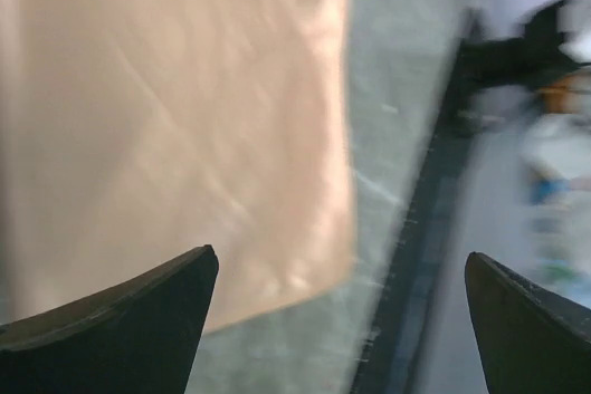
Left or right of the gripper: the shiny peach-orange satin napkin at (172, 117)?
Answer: left
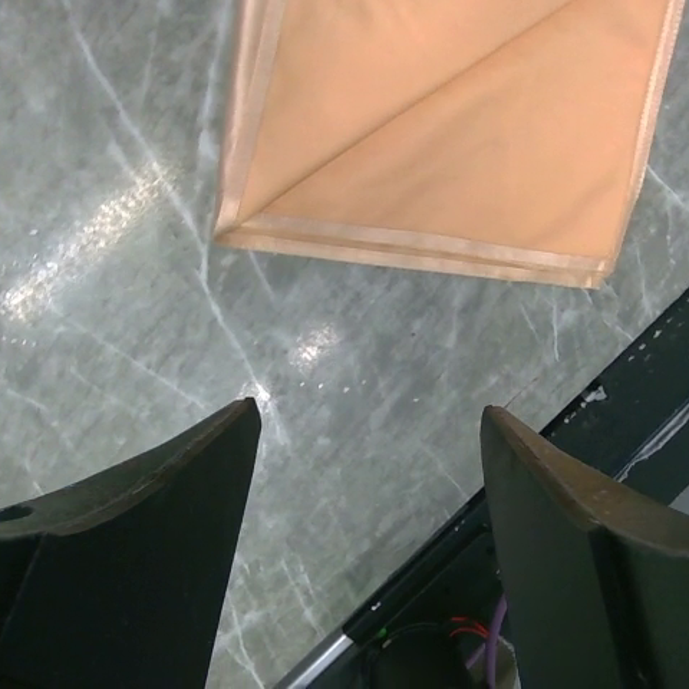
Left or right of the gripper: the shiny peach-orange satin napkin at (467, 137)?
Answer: right
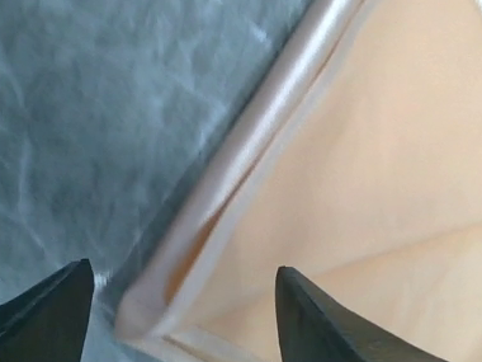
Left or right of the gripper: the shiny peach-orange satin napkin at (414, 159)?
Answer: right
